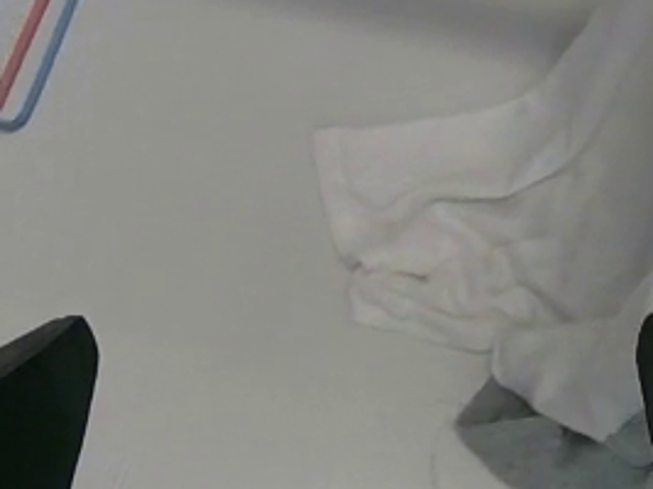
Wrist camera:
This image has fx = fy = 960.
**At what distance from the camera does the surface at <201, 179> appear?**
It's about 0.602 m away.

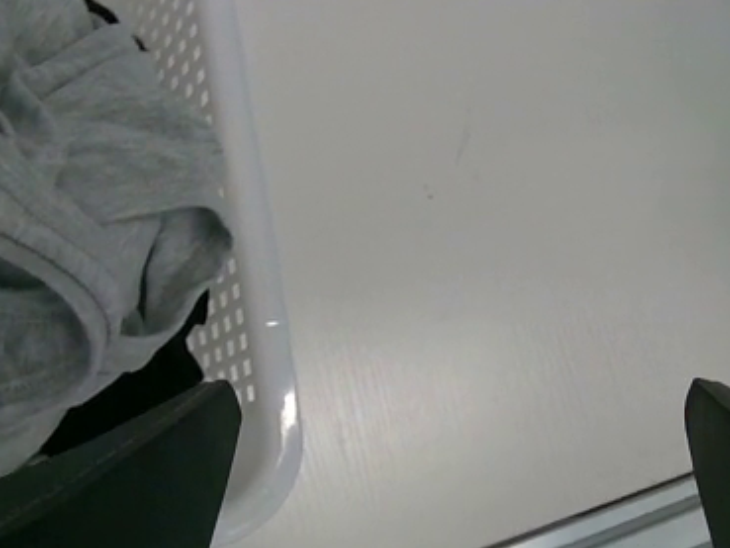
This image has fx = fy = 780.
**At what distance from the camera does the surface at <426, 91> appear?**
It's about 0.482 m away.

